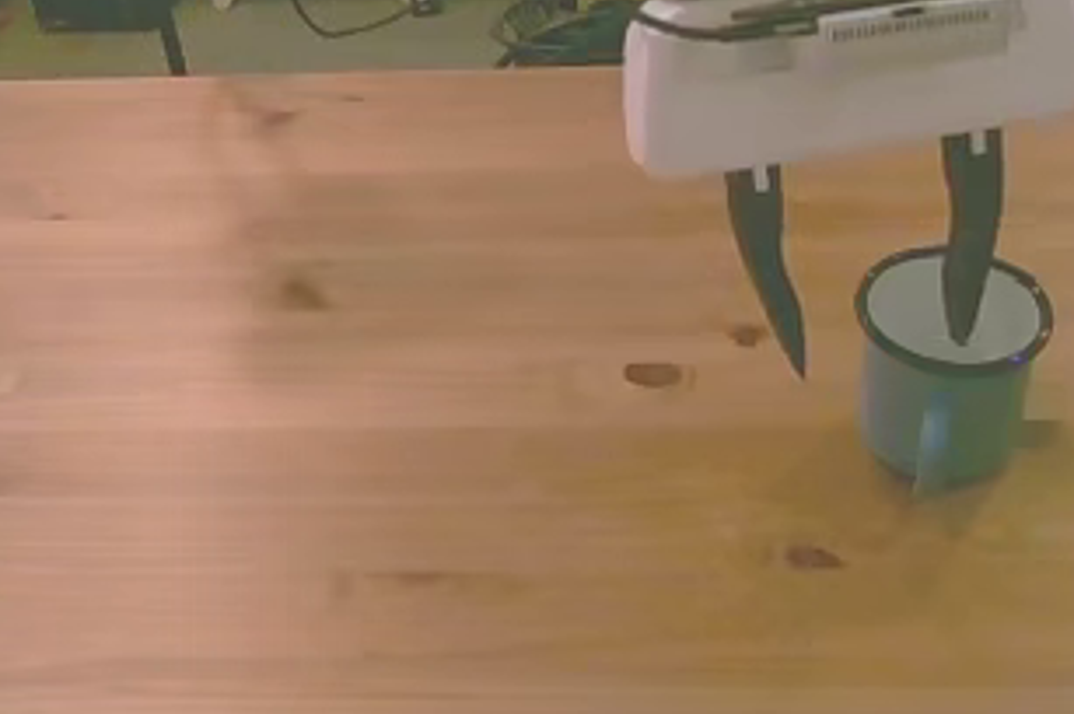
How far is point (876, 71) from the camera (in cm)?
57.6
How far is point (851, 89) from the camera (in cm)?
57.6
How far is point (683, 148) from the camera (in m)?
0.570
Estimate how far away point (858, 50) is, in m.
0.574
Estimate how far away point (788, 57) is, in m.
0.572
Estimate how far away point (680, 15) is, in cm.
55.1
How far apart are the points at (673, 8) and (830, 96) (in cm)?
7.9
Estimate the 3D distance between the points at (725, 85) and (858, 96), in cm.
5.8
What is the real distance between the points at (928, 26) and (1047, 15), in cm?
5.2
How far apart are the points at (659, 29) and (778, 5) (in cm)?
4.9
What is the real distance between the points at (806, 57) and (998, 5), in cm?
8.7
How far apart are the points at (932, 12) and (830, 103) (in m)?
0.058
